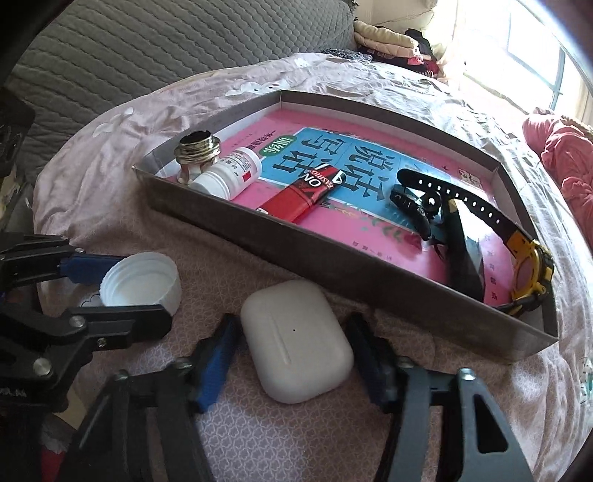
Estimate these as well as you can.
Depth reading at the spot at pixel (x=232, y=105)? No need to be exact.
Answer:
11 in
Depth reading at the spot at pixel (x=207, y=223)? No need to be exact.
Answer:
5 in
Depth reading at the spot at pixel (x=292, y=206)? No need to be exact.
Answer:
5 in
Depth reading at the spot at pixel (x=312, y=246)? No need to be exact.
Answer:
4 in
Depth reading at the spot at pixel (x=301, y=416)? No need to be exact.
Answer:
3 in
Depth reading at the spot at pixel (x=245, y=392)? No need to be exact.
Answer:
3 in
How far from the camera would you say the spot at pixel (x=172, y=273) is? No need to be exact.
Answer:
4 in
